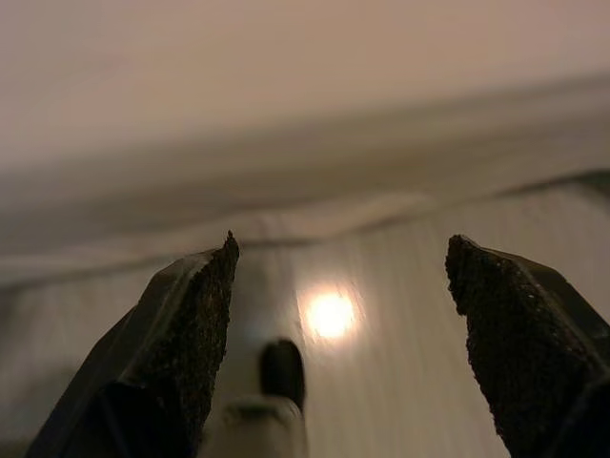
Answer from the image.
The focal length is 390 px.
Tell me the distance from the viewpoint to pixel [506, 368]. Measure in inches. Roughly 3.0 inches
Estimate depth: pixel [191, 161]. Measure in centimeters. Roughly 26.2 centimeters
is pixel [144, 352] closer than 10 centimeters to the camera Yes
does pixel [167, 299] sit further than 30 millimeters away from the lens Yes
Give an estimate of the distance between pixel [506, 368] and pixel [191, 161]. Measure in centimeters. Roughly 23.0 centimeters
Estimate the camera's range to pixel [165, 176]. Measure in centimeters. Roughly 27.2 centimeters
